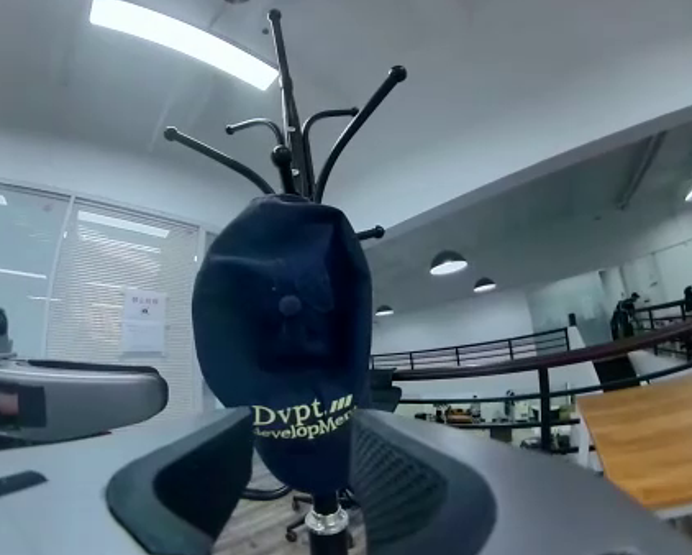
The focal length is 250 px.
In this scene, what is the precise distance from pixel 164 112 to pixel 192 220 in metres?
0.945

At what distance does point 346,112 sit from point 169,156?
2.199m

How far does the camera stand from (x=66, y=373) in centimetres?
5.8

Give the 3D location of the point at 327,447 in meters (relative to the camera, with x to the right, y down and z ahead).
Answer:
(-0.010, 0.128, 0.165)

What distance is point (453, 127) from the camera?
179.7cm

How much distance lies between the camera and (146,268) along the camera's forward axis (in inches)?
57.21

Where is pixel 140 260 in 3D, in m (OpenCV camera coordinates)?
(-1.490, -0.151, 1.425)

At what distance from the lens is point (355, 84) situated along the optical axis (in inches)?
75.79

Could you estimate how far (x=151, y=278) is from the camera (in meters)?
1.466

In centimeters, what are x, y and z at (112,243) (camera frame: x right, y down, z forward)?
(-164.5, -27.6, 128.3)

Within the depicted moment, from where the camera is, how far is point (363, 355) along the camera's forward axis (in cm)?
19.5

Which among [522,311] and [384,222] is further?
[522,311]

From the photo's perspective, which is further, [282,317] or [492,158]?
[492,158]

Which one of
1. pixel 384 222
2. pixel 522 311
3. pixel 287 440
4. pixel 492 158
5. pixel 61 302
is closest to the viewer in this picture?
pixel 287 440

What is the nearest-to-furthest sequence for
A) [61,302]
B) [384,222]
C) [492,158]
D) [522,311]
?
1. [61,302]
2. [492,158]
3. [384,222]
4. [522,311]

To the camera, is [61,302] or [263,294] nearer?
[263,294]

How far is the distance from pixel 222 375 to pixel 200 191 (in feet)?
7.783

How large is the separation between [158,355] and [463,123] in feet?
9.316

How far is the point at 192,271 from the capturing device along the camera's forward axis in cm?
174.1

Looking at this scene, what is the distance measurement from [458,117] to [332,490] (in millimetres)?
2330

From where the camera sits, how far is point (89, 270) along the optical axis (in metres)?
1.121

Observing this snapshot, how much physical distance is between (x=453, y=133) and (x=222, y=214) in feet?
6.842

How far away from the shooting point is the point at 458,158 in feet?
5.781
